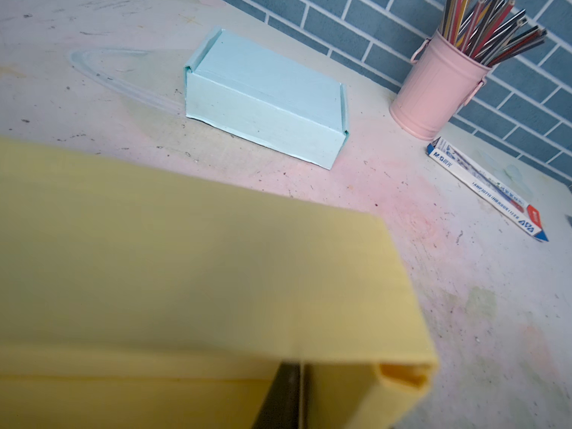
### Getting the light blue box at (256,95) to the pink cup means moving it which way on screen, right or left?
Right

### With the pink cup as the destination, does the light blue box at (256,95) travel closer to the camera or farther from the camera?
Farther

